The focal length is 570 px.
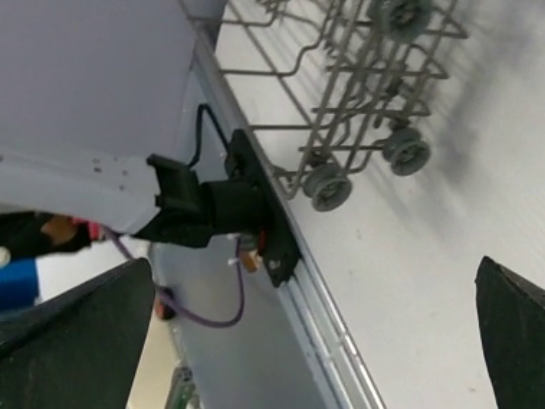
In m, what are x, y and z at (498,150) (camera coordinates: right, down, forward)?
(0.141, -0.034, 0.341)

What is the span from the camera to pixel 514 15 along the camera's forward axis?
320 millimetres

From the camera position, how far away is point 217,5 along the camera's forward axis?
2.543 ft

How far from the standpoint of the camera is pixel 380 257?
0.47m

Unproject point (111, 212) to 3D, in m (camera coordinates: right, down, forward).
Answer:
(-0.148, 0.007, 0.543)

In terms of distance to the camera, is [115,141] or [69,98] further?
[115,141]

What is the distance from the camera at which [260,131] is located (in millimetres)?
664

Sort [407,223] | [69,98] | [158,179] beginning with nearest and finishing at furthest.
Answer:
1. [407,223]
2. [158,179]
3. [69,98]

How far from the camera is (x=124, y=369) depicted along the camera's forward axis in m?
0.13

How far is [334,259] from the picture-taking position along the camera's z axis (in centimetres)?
53.7

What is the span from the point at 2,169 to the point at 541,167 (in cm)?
39.1

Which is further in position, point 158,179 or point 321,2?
point 158,179

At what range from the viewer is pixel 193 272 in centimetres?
95.7

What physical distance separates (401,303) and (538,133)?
0.616 feet

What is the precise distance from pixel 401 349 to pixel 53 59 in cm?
59.9

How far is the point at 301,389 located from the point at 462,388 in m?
0.27

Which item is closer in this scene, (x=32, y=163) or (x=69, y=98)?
(x=32, y=163)

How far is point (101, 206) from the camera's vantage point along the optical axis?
533mm

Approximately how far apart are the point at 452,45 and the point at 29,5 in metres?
0.56

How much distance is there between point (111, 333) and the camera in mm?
126

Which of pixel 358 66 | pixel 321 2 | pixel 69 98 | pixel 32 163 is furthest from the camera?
pixel 69 98

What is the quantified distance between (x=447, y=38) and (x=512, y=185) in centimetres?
11.1

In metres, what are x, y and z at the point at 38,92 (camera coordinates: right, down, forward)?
(-0.320, -0.153, 0.809)
